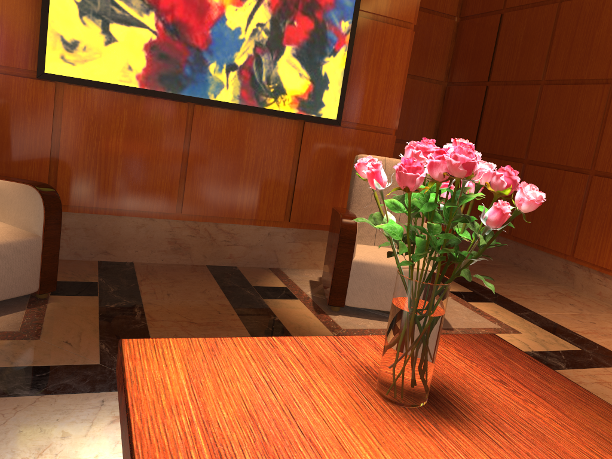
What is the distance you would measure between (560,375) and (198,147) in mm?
2711

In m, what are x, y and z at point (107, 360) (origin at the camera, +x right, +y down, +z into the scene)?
(-0.85, 0.65, 2.25)

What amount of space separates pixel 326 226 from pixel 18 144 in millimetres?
2166

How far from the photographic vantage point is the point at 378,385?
1203 millimetres

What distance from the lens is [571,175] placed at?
4.91 m

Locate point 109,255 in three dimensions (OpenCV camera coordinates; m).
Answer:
(-1.33, 0.32, 3.57)

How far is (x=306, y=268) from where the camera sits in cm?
413

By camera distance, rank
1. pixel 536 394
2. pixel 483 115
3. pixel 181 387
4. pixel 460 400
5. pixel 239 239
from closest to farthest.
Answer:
1. pixel 181 387
2. pixel 460 400
3. pixel 536 394
4. pixel 239 239
5. pixel 483 115

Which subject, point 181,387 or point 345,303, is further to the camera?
point 345,303

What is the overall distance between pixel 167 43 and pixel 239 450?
9.57 feet

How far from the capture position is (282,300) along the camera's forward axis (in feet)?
10.9

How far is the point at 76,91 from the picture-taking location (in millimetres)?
3261

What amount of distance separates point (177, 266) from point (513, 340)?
2251 millimetres

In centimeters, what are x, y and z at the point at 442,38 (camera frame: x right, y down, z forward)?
(170, -211, 659)

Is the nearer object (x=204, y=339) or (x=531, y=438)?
(x=531, y=438)

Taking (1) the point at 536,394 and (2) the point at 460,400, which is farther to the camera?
(1) the point at 536,394

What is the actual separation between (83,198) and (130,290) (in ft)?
2.43

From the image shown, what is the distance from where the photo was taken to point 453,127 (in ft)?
21.5

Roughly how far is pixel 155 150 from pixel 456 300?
7.88ft

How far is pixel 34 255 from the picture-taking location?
2653mm

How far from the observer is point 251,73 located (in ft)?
11.7

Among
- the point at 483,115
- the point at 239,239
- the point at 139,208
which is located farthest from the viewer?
the point at 483,115

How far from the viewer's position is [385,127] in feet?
13.5
